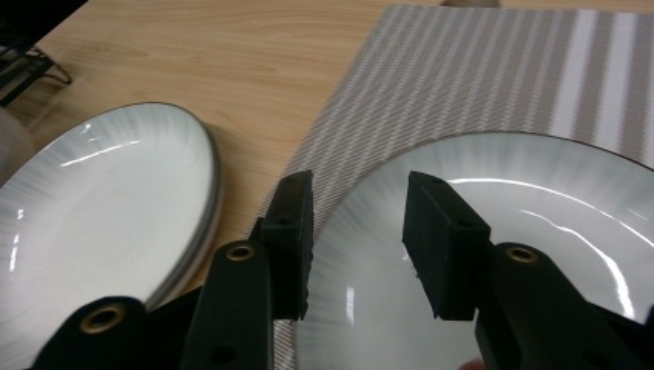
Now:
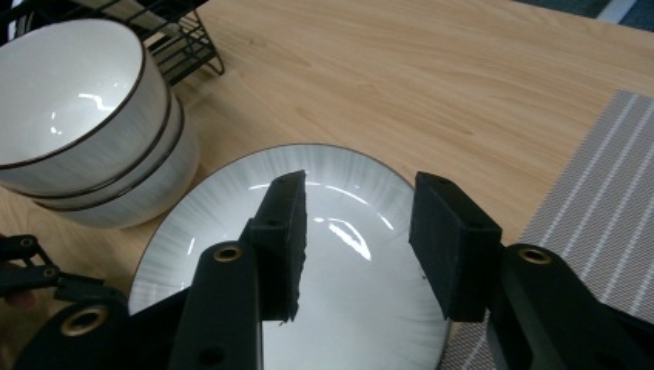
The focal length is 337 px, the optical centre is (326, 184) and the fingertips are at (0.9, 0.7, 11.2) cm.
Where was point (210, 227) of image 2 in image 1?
[45, 204]
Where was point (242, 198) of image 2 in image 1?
[73, 172]
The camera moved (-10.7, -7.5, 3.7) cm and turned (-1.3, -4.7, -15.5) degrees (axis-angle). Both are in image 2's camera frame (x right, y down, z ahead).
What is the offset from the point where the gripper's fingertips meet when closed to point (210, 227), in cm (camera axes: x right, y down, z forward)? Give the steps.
In image 1: (45, 204)
Lens distortion: small
Corrected for the turn = (45, 204) rotated by (1.3, 4.7, 15.5) degrees = (94, 128)
Shift in x = 94 − 210 = -116 px
Pixels from centre = 94 − 326 = -232 px
Depth = (focal length × move right − pixels from centre × move ahead) / shift = (337 × (-10.7) − (-232) × 3.7) / (-116) = (-3605.9 − (-858.4)) / (-116) = -2747.5 / (-116) = 23.7 cm
Right of the camera = (x − centre x) × depth / focal length = (210 − 326) × 23.7 / 337 = -8.2 cm
Down from the camera = (y − centre y) × depth / focal length = (227 − 184) × 23.7 / 337 = 3.0 cm
From the fingertips = (right, down, depth) − fingertips = (-8.2, 3.0, 23.7) − (0.9, 0.7, 11.2) = (-9.1, 2.3, 12.5) cm
Would the fingertips close on that exact spot? no
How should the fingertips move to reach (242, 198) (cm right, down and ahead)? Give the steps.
In image 1: (73, 172)
Lens distortion: small
Corrected for the turn = (73, 172) rotated by (1.3, 4.7, 15.5) degrees = (125, 105)
Shift in x = 125 − 242 = -117 px
Pixels from centre = 125 − 326 = -201 px
Depth = (focal length × move right − pixels from centre × move ahead) / shift = (337 × (-10.7) − (-201) × 3.7) / (-117) = (-3605.9 − (-743.7)) / (-117) = -2862.2 / (-117) = 24.5 cm
Right of the camera = (x − centre x) × depth / focal length = (242 − 326) × 24.5 / 337 = -6.1 cm
Down from the camera = (y − centre y) × depth / focal length = (198 − 184) × 24.5 / 337 = 1.0 cm
From the fingertips = (right, down, depth) − fingertips = (-6.1, 1.0, 24.5) − (0.9, 0.7, 11.2) = (-7.0, 0.3, 13.3) cm
Would the fingertips close on that exact spot? no
